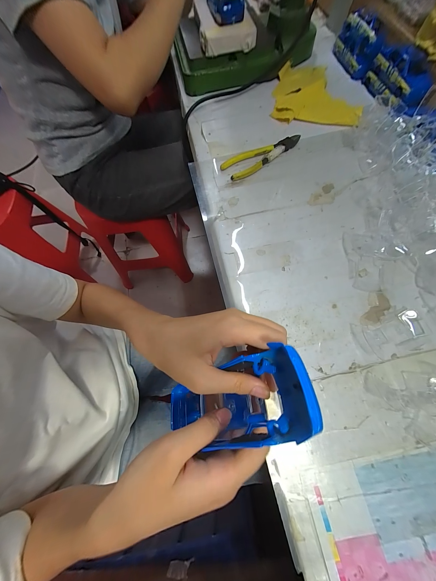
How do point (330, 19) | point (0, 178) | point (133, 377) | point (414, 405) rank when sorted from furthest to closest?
point (0, 178), point (330, 19), point (133, 377), point (414, 405)

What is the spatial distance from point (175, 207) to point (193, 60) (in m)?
0.33

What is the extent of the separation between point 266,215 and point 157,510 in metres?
0.34

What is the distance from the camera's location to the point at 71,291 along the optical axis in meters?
0.28

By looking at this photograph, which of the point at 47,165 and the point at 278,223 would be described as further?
the point at 47,165

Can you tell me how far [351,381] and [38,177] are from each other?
1665mm

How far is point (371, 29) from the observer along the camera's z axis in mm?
410

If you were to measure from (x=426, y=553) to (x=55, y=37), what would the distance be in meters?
0.74

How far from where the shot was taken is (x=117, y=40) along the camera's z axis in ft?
1.04

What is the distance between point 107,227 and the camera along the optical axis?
2.294 ft

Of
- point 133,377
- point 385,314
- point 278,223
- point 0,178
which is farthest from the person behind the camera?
point 0,178

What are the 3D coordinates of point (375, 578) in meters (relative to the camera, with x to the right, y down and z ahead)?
(0.140, 0.256, 0.179)

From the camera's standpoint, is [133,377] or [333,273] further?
[133,377]

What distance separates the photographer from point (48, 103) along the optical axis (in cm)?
40.3

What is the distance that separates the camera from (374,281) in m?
0.28

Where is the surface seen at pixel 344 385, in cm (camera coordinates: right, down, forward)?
(14.7, 11.0, 23.5)

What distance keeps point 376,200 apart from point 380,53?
0.34 metres

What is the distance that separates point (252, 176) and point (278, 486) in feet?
1.40

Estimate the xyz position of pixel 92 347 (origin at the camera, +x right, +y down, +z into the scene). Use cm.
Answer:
(-23.0, 10.5, 37.1)

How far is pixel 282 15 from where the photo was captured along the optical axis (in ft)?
1.44

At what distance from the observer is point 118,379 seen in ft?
1.24

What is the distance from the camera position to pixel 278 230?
0.31 meters

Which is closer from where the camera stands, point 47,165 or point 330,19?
point 47,165
